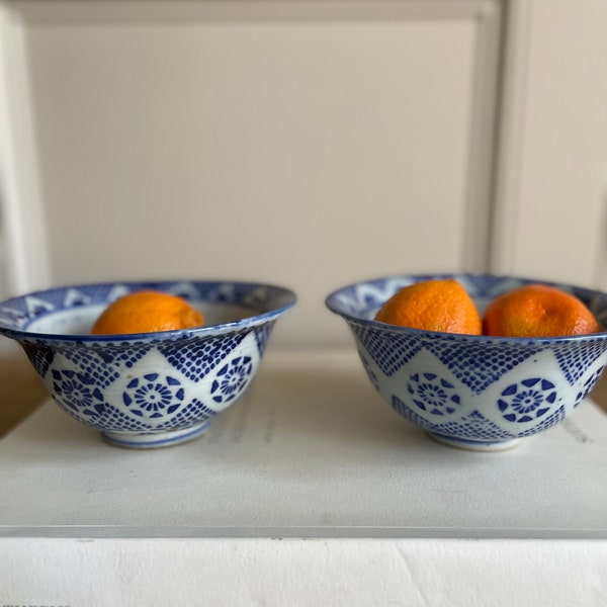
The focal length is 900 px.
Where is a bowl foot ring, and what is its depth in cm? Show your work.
Position in the image: (156, 437)
Edges: (107, 442), (207, 429)
Apparent size = sqrt((207 - 107)**2 + (442 - 429)**2) = 101 px
Real size ~ 5.7 cm
Depth = focal length * real size / apparent size = 900 * 5.7 / 101 = 50.8 cm
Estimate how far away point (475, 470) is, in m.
0.483
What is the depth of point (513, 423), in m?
0.469
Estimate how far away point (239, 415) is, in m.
0.563
